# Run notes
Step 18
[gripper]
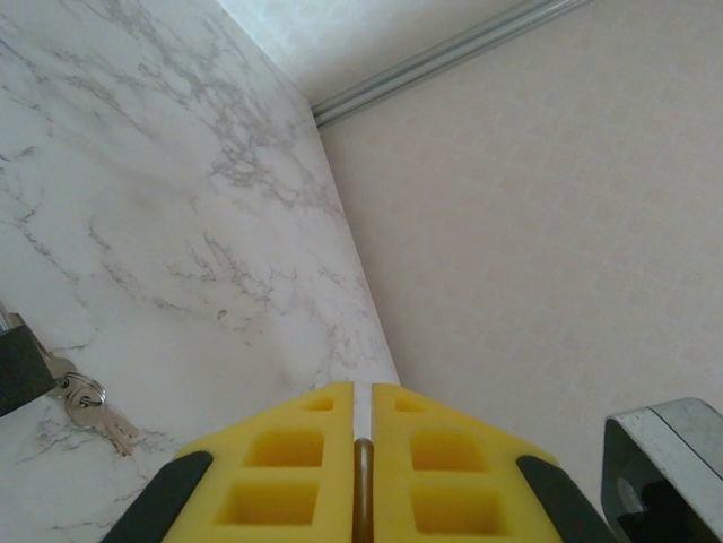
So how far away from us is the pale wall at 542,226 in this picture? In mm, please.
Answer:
700
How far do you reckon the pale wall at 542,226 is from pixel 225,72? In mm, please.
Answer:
512
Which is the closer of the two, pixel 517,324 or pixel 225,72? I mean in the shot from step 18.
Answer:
pixel 225,72
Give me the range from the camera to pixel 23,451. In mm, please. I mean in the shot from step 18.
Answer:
165
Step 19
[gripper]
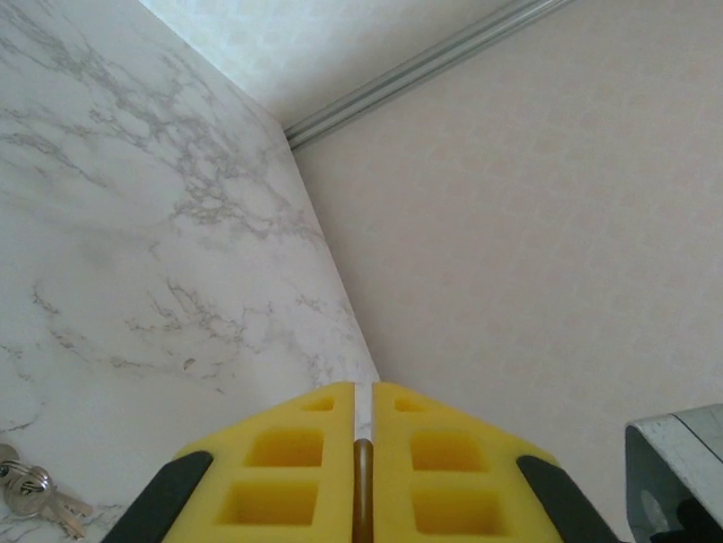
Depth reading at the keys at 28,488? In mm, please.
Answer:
181
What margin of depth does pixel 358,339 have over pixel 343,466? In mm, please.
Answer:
609
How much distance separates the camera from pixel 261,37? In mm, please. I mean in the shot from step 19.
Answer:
579
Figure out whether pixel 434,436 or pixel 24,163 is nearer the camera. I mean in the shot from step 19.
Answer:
pixel 434,436
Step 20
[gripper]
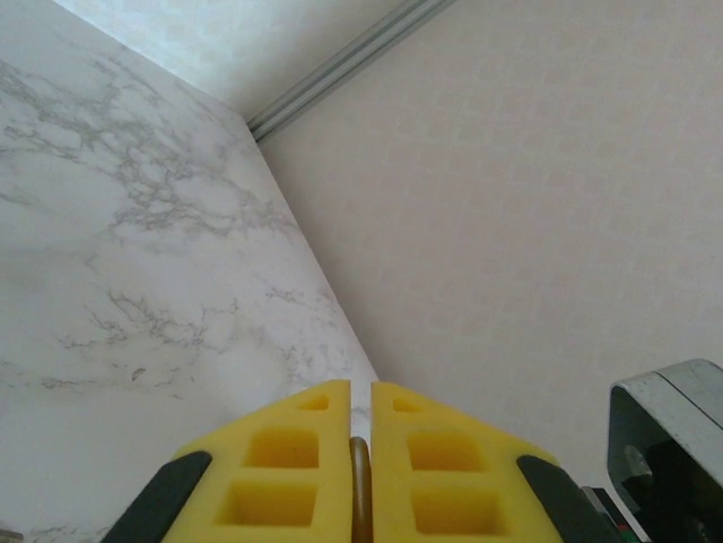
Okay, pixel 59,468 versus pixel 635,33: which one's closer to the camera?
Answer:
pixel 59,468
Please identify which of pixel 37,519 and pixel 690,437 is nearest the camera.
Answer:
pixel 690,437
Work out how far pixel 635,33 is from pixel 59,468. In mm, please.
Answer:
808
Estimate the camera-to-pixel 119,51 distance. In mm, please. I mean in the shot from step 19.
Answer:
390
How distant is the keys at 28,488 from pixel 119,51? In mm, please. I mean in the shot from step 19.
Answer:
361
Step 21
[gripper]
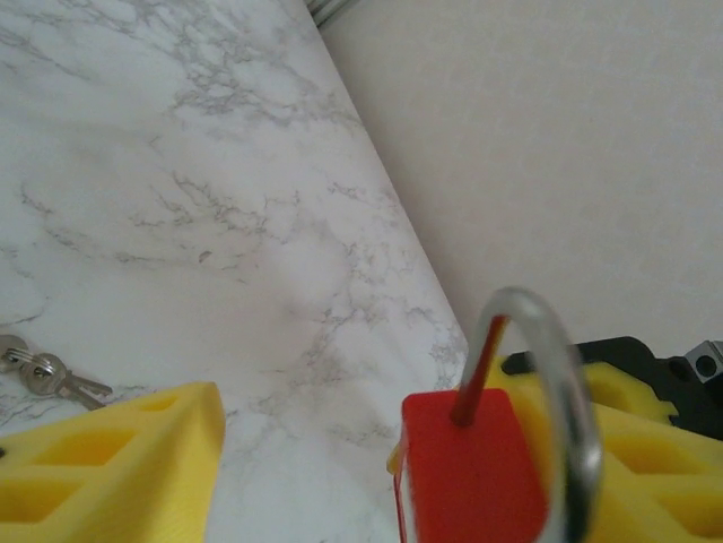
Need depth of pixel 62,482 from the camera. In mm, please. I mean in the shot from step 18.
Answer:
174
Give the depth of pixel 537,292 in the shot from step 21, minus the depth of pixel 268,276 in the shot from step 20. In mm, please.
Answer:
123
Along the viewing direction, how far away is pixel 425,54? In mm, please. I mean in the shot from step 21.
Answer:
677
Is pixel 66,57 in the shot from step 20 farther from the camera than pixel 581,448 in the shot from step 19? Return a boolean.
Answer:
False
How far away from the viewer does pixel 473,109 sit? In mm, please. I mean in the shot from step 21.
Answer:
660
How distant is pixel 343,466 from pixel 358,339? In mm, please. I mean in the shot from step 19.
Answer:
614
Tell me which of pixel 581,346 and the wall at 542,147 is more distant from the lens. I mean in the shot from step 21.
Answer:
wall at 542,147
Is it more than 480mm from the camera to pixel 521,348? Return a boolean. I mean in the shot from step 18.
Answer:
True
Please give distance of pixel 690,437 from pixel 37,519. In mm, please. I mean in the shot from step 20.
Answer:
262
